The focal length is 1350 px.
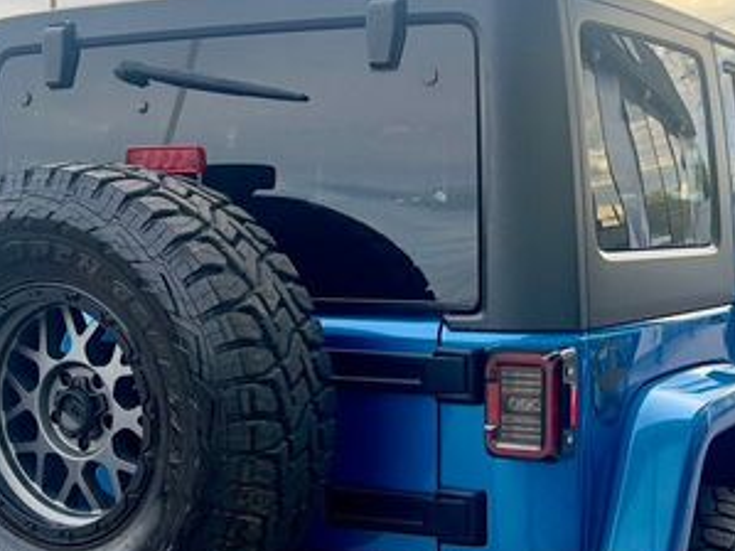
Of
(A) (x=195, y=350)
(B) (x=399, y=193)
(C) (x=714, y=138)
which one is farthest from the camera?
(C) (x=714, y=138)

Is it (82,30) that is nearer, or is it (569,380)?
(569,380)

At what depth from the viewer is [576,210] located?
8.95ft

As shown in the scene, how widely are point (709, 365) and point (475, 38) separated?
1056 millimetres

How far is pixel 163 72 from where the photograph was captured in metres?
3.12

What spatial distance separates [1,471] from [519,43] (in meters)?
1.37

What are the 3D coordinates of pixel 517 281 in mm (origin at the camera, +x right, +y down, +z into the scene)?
(301, 12, 2705)

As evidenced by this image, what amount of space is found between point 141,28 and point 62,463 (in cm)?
113

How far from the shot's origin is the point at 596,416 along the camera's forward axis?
8.91ft

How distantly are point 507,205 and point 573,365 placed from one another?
0.35m

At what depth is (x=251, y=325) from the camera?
249cm

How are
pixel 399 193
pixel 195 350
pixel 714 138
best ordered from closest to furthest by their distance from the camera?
pixel 195 350 < pixel 399 193 < pixel 714 138

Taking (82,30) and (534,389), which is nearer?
(534,389)

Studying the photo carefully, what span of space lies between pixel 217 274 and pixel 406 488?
2.08 feet

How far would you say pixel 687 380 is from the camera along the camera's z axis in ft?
9.98

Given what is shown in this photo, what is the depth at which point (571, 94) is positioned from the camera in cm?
277

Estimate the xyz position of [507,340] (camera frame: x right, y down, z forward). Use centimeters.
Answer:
(28, 13, 269)

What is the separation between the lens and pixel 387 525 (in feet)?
9.16

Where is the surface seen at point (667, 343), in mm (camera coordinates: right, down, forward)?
(678, 153, 3035)

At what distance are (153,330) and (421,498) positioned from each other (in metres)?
0.68

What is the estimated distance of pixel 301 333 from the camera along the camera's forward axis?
2.59m

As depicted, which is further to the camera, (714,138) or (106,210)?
(714,138)

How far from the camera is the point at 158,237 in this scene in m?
2.48
